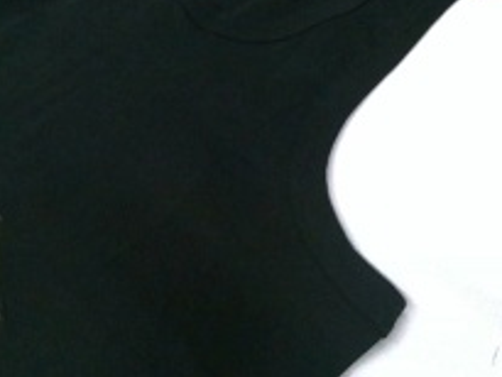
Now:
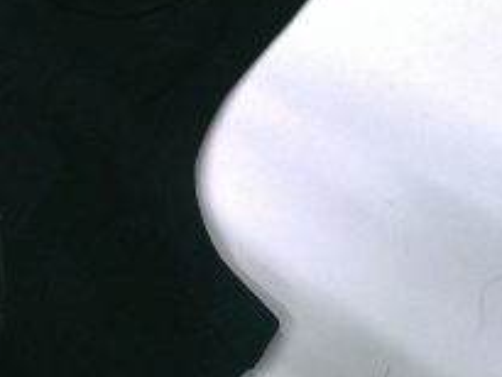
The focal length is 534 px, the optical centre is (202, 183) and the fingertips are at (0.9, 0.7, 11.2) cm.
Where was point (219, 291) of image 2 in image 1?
[353, 273]
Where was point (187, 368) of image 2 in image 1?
[328, 333]
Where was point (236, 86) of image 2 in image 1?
[357, 109]
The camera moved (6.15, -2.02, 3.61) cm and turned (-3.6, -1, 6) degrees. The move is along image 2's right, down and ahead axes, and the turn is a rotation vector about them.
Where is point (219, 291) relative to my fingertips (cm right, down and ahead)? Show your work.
In image 1: (353, 273)
Lens distortion: small
Without the rotation = (353, 273) rotated by (3.6, 1, -6) degrees = (369, 223)
Parallax in x = 369 − 219 = 150 px
Pixels from centre = 369 − 202 = 167 px
Depth = (focal length × move right − pixels from centre × move ahead) / parallax = (534 × 6.15 − 167 × 3.61) / 150 = (3284.1 − 602.87) / 150 = 2681.23 / 150 = 17.9 cm
Right of the camera = (x − centre x) × depth / focal length = (219 − 202) × 17.9 / 534 = 0.6 cm
Down from the camera = (y − centre y) × depth / focal length = (291 − 183) × 17.9 / 534 = 3.6 cm
From the fingertips = (right, down, depth) − fingertips = (0.6, 3.6, 17.9) − (0.9, 0.7, 11.2) = (-0.3, 2.9, 6.7) cm
Between the fingers? no
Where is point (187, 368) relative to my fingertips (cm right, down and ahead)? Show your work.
In image 1: (328, 333)
Lens distortion: small
Without the rotation = (328, 333) rotated by (3.6, 1, -6) degrees = (349, 284)
Parallax in x = 349 − 187 = 162 px
Pixels from centre = 349 − 202 = 147 px
Depth = (focal length × move right − pixels from centre × move ahead) / parallax = (534 × 6.15 − 147 × 3.61) / 162 = (3284.1 − 530.67) / 162 = 2753.43 / 162 = 17.0 cm
Right of the camera = (x − centre x) × depth / focal length = (187 − 202) × 17.0 / 534 = -0.5 cm
Down from the camera = (y − centre y) × depth / focal length = (368 − 183) × 17.0 / 534 = 5.9 cm
From the fingertips = (right, down, depth) − fingertips = (-0.5, 5.9, 17.0) − (0.9, 0.7, 11.2) = (-1.4, 5.2, 5.8) cm
Between the fingers? no
